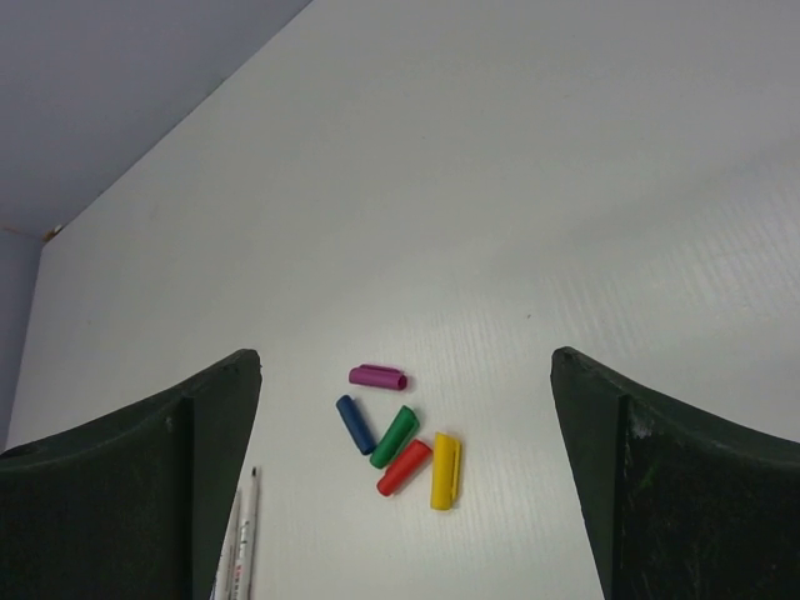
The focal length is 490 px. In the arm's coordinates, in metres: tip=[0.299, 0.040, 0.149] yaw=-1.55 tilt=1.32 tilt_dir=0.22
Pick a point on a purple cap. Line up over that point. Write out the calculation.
Purple cap: pixel (373, 375)
Going straight down, the gripper lands at: (567, 411)
Error right in the picture ≈ -0.120 m
Error up in the picture ≈ 0.033 m
Picture right, in the arm's axes = (cos(yaw), sin(yaw)) = (cos(-1.55), sin(-1.55)) = (0.021, -1.000)
Picture up, in the arm's axes = (-sin(yaw), cos(yaw)) = (1.000, 0.021)
Move = error right × picture right + error up × picture up = -0.120 × (0.021, -1.000) + 0.033 × (1.000, 0.021) = (0.030, 0.121) m
Target = tip + move = (0.299, 0.040) + (0.030, 0.121) = (0.329, 0.161) m
Length of the move = √(0.030² + 0.121²) = 0.125 m
Lined up before moving (within 0.02 m)? 0.125 ≥ 0.02, so no
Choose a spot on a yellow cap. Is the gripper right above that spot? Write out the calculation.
Yellow cap: pixel (445, 446)
Going straight down, the gripper lands at: (567, 411)
Error right in the picture ≈ -0.068 m
Error up in the picture ≈ -0.015 m
Picture right, in the arm's axes = (cos(yaw), sin(yaw)) = (cos(-1.55), sin(-1.55)) = (0.021, -1.000)
Picture up, in the arm's axes = (-sin(yaw), cos(yaw)) = (1.000, 0.021)
Move = error right × picture right + error up × picture up = -0.068 × (0.021, -1.000) + (-0.015) × (1.000, 0.021) = (-0.016, 0.068) m
Target = tip + move = (0.299, 0.040) + (-0.016, 0.068) = (0.283, 0.108) m
Length of the move = √((-0.016)² + 0.068²) = 0.070 m
Lined up (within 0.02 m)? 0.070 ≥ 0.02, so no
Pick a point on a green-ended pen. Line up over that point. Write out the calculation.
Green-ended pen: pixel (404, 425)
Going straight down, the gripper lands at: (567, 411)
Error right in the picture ≈ -0.098 m
Error up in the picture ≈ -0.001 m
Picture right, in the arm's axes = (cos(yaw), sin(yaw)) = (cos(-1.55), sin(-1.55)) = (0.021, -1.000)
Picture up, in the arm's axes = (-sin(yaw), cos(yaw)) = (1.000, 0.021)
Move = error right × picture right + error up × picture up = -0.098 × (0.021, -1.000) + (-0.001) × (1.000, 0.021) = (-0.003, 0.098) m
Target = tip + move = (0.299, 0.040) + (-0.003, 0.098) = (0.296, 0.138) m
Length of the move = √((-0.003)² + 0.098²) = 0.098 m
Lined up before moving (within 0.02 m)? 0.098 ≥ 0.02, so no
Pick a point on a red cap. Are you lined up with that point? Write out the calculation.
Red cap: pixel (418, 450)
Going straight down, the gripper lands at: (567, 411)
Error right in the picture ≈ -0.087 m
Error up in the picture ≈ -0.016 m
Picture right, in the arm's axes = (cos(yaw), sin(yaw)) = (cos(-1.55), sin(-1.55)) = (0.021, -1.000)
Picture up, in the arm's axes = (-sin(yaw), cos(yaw)) = (1.000, 0.021)
Move = error right × picture right + error up × picture up = -0.087 × (0.021, -1.000) + (-0.016) × (1.000, 0.021) = (-0.018, 0.087) m
Target = tip + move = (0.299, 0.040) + (-0.018, 0.087) = (0.281, 0.127) m
Length of the move = √((-0.018)² + 0.087²) = 0.089 m
Lined up (within 0.02 m)? 0.089 ≥ 0.02, so no
